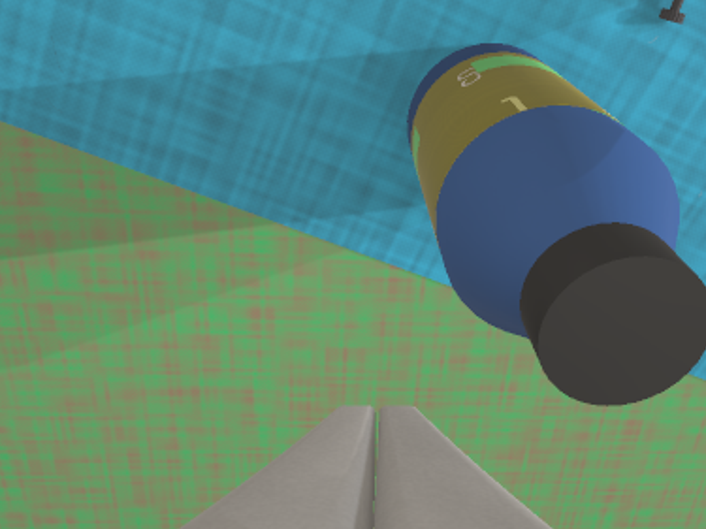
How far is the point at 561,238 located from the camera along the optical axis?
0.120 meters

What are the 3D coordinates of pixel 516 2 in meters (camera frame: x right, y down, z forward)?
(0.050, -0.080, 0.206)

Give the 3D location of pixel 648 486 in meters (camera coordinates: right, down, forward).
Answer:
(0.132, 0.099, 0.303)

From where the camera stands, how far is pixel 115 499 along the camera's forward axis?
0.978 feet

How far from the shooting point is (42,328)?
25.8 centimetres

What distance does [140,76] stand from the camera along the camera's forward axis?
215 mm

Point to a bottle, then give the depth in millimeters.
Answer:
(558, 224), 123 millimeters

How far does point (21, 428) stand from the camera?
279 millimetres

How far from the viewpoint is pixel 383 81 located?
8.52 inches

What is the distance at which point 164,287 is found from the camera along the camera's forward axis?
25.1 centimetres

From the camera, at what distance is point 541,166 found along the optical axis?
5.15 inches
